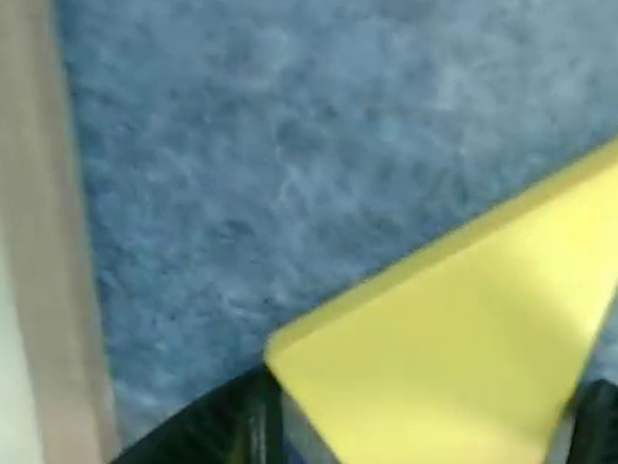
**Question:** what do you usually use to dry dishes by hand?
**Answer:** A tea towel

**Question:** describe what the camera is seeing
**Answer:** A close-up of a flat yellow piece at black gripper fingers, over a mottled blue surface with a beige strip along the left side.

**Question:** What's the distance to the yellow triangle located at [475, 365] from the camera position? Say it as you would aloud.
**Answer:** one hundred ten millimetres

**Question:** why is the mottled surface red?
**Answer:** It's not red, it's blue.

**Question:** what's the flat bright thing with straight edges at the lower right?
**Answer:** It's a flat yellow piece with a smooth face, partly cut off by the frame.

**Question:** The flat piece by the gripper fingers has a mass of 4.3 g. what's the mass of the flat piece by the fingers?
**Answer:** The flat piece has a mass of 4.3 g.

